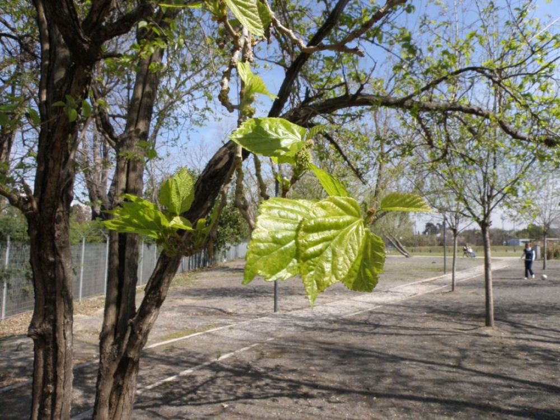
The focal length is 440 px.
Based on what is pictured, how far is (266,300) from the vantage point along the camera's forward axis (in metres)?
12.3

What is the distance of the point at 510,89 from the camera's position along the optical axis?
4.43 metres

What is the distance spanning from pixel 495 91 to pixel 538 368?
3698 millimetres

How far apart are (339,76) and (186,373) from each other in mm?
4267

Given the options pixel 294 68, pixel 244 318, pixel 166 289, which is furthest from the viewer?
pixel 244 318

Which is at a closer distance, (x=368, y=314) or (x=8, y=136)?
(x=8, y=136)

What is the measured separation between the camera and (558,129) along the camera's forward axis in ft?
15.3

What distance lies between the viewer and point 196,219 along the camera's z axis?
7.32 ft

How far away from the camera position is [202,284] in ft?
52.3

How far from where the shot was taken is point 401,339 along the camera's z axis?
24.8ft

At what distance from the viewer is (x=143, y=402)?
4.79 metres

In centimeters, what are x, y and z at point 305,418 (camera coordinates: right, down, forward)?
(26, 212, 450)

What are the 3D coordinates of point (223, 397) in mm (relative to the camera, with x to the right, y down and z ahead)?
(-648, 2140, 5031)

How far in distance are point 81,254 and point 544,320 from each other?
11.4 meters

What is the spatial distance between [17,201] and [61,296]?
54 centimetres

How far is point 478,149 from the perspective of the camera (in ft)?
25.0

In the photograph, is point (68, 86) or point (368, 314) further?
point (368, 314)

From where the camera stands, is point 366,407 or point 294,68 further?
point 366,407

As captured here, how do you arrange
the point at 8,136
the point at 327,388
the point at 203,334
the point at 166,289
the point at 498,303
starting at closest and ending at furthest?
the point at 166,289
the point at 8,136
the point at 327,388
the point at 203,334
the point at 498,303

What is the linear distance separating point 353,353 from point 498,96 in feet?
13.9

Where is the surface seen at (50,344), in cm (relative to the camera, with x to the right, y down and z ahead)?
(-119, 70, 228)

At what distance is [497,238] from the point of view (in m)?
51.2

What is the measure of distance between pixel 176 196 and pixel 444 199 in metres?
11.2
